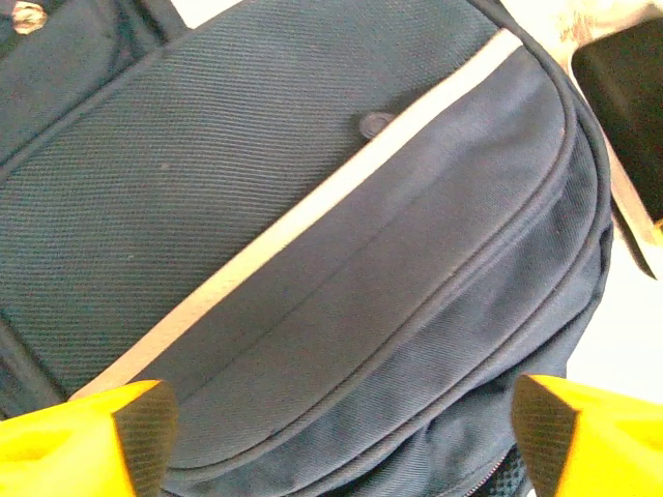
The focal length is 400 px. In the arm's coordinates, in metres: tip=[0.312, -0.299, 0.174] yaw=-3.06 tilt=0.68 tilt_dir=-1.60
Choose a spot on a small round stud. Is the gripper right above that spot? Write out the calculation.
Small round stud: at (375, 124)
Going straight down, the gripper lands at: (329, 378)
Gap right in the image ≈ 0.020 m
Gap up in the image ≈ 0.099 m
Image right, in the arm's axes = (cos(yaw), sin(yaw)) = (cos(-3.06), sin(-3.06)) = (-0.997, -0.082)
Image up, in the arm's axes = (-sin(yaw), cos(yaw)) = (0.082, -0.997)
Move = gap right · image right + gap up · image up = 0.020 · (-0.997, -0.082) + 0.099 · (0.082, -0.997) = (-0.012, -0.100) m
Goal = tip + move = (0.312, -0.299) + (-0.012, -0.100) = (0.300, -0.399) m
Distance to move = √((-0.012)² + (-0.100)²) = 0.101 m
Lined up (within 0.02 m)? 0.101 ≥ 0.02, so no
